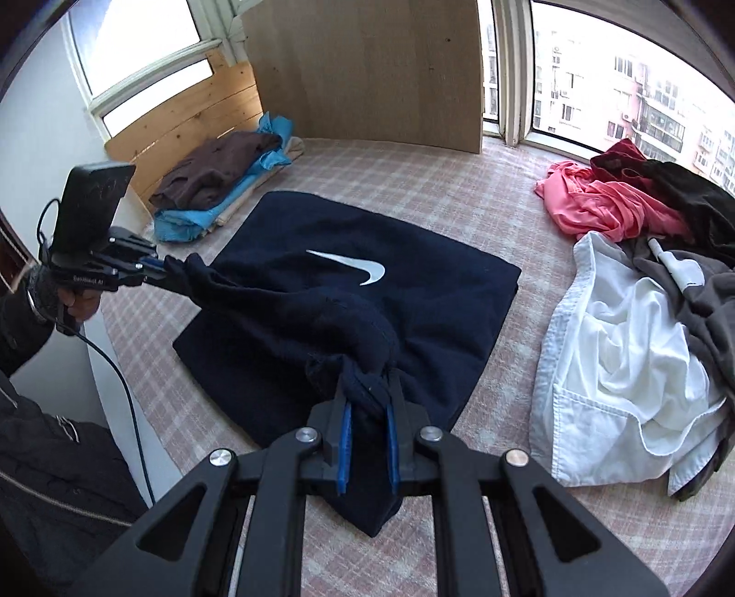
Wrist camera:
- Estimate the camera's range to the checked bed at (459, 202).
- ~352 mm
- How much distance separates the camera from pixel (153, 265)?
- ~227 mm
